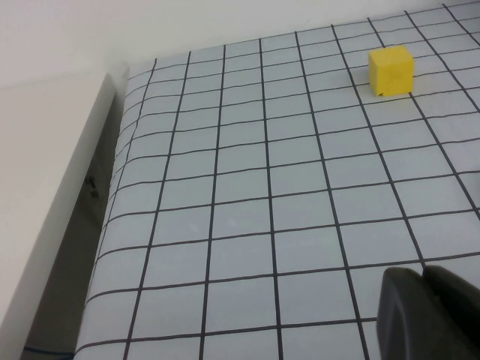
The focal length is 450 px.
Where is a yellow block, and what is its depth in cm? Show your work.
Location: (391, 64)
Edge pixels: (390, 47), (392, 95)
Apparent span = √((392 - 390)² + (95 - 47)²) = 48 px
True span ≈ 4.7 cm
Distance from the camera = focal length × true span / apparent span = 450 × 4.7 / 48 = 44.1 cm
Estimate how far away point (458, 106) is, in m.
0.422
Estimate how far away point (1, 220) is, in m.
0.406
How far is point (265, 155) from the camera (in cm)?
41.4
